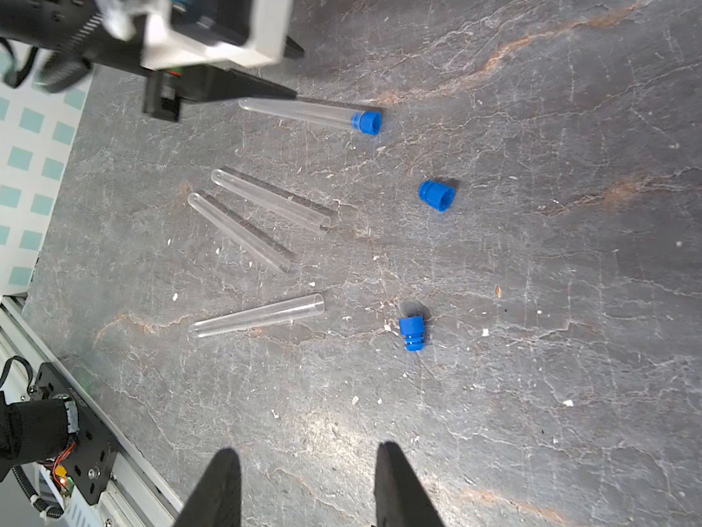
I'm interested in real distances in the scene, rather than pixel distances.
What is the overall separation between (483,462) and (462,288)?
0.10 m

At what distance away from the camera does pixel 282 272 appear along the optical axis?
1.130 ft

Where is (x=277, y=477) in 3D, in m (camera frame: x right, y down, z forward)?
(-0.060, 0.156, 0.319)

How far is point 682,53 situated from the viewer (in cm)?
23.9

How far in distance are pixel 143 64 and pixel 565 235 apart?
262mm

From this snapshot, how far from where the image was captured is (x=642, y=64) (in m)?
0.25

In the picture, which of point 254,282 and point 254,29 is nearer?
point 254,29

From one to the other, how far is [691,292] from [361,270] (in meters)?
0.18

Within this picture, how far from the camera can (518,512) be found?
0.24 meters

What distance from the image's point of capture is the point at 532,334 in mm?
253

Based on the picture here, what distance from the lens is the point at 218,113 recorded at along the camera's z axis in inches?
16.33

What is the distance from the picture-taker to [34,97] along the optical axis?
0.58 m

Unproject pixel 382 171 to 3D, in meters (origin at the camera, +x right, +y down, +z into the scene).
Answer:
(0.022, -0.066, 0.312)

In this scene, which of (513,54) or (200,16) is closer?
(200,16)

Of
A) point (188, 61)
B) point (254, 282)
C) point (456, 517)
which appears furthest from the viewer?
point (254, 282)

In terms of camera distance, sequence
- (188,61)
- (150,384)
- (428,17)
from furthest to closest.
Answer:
(150,384) > (428,17) > (188,61)

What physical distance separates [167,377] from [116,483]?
0.421 ft

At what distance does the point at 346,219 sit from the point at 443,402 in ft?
0.46

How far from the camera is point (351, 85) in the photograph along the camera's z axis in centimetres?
33.7

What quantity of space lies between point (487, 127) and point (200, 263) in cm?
28.2

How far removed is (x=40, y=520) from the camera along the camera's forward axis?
1.542 ft

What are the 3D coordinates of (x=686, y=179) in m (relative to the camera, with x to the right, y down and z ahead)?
(0.170, -0.041, 0.231)

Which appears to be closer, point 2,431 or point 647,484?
point 647,484
